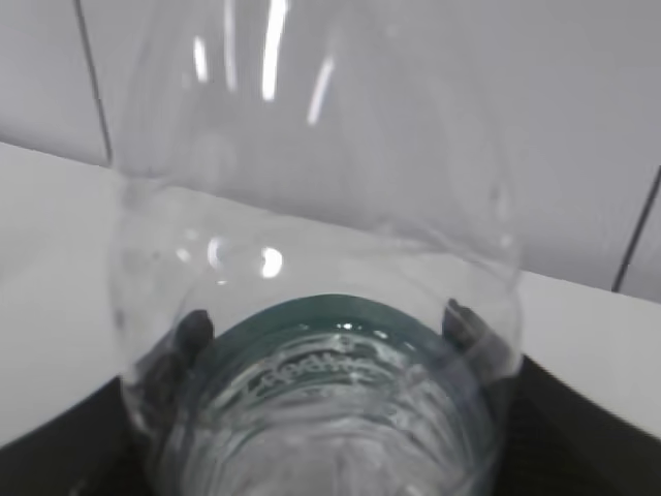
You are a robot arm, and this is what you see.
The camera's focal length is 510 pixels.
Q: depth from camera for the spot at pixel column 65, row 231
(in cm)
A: Looks like 36.5 centimeters.
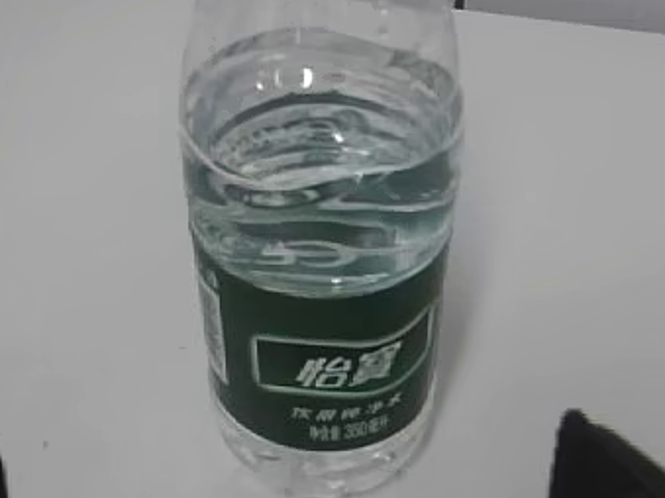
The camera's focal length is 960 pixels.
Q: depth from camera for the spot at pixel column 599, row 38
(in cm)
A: Looks like 42.9 centimeters.
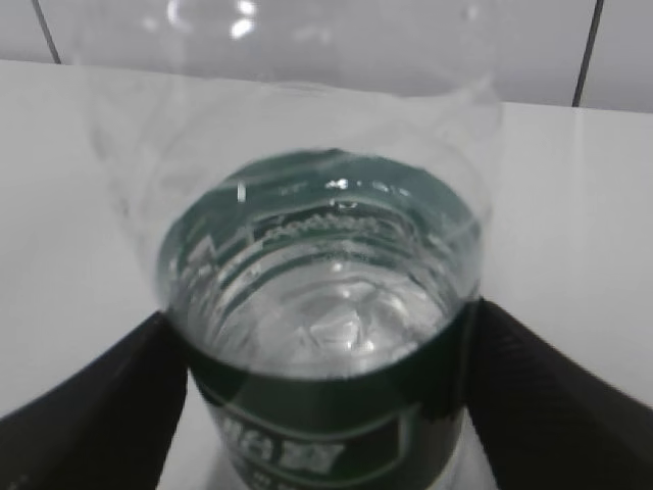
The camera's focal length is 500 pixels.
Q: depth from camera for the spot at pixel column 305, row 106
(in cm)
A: Looks like 31.5 centimeters.
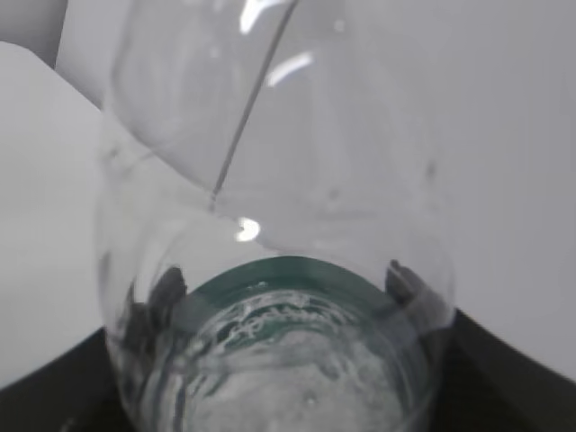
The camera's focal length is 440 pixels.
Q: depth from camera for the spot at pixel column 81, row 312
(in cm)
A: Looks like 27.9 centimeters.
